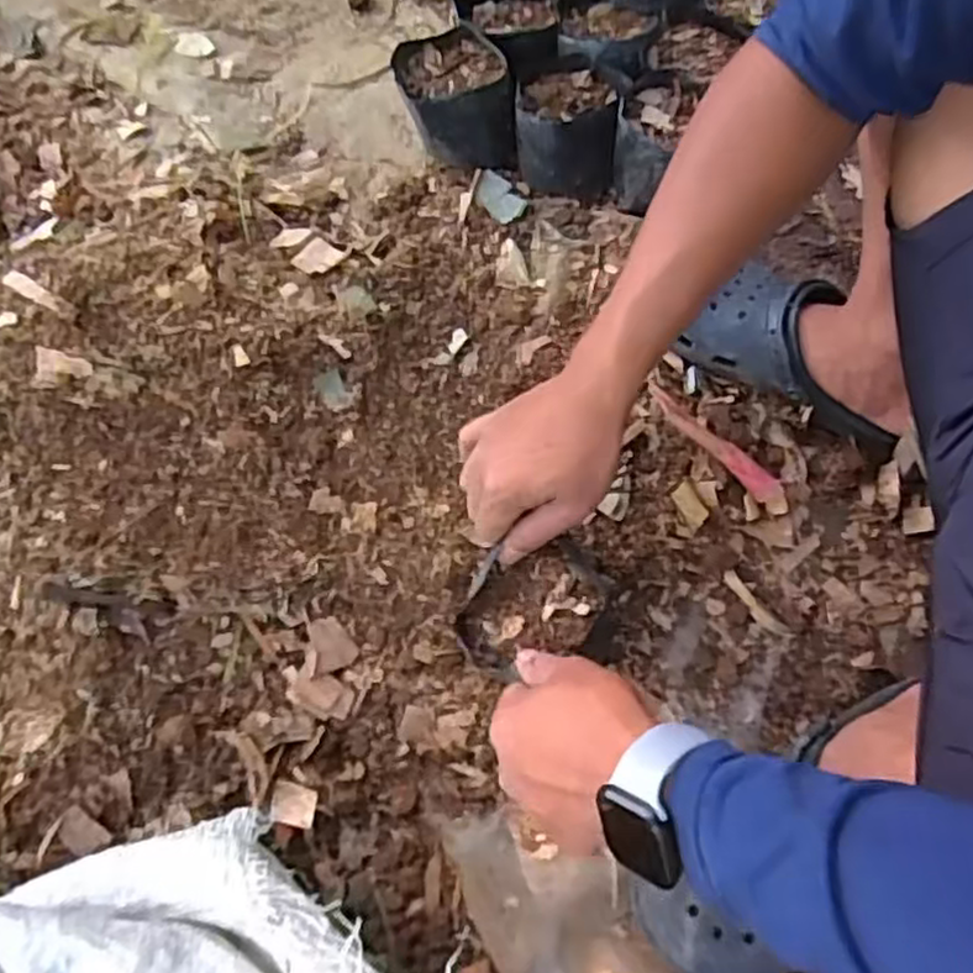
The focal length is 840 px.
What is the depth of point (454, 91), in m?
0.735
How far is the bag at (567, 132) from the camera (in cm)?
76.8
